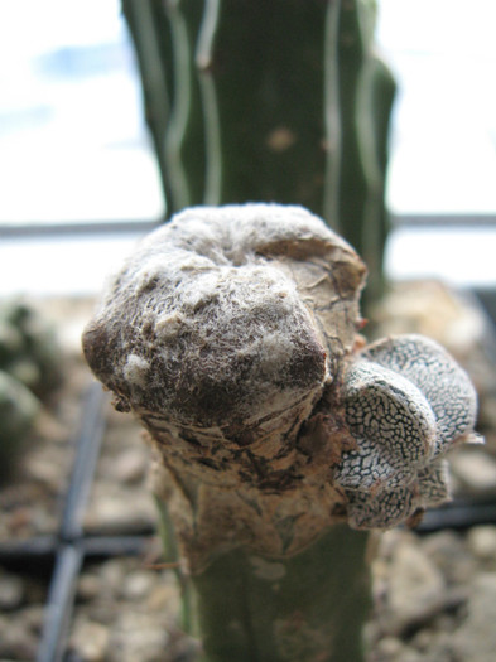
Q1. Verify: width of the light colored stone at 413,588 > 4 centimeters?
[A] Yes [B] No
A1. [B]

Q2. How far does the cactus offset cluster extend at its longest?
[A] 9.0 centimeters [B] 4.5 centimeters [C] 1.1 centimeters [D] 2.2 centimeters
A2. [D]

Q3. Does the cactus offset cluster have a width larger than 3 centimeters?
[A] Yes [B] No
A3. [B]

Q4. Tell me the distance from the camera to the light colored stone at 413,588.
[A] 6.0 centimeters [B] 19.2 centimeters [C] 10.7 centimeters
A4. [B]

